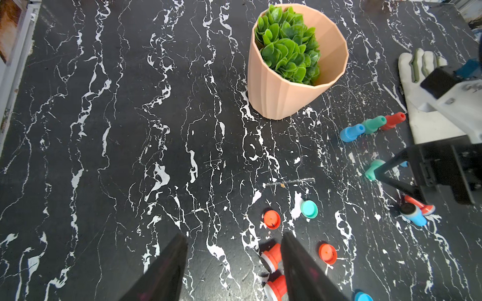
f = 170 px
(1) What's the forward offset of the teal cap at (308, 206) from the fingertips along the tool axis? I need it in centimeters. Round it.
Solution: about 15 centimeters
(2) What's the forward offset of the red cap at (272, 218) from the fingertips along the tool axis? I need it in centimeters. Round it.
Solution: about 13 centimeters
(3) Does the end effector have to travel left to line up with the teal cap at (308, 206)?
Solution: no
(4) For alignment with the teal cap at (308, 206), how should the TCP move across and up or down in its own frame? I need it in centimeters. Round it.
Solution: right 12 centimeters, down 12 centimeters
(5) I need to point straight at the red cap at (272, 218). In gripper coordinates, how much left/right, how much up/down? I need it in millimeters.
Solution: right 58 millimeters, down 130 millimeters
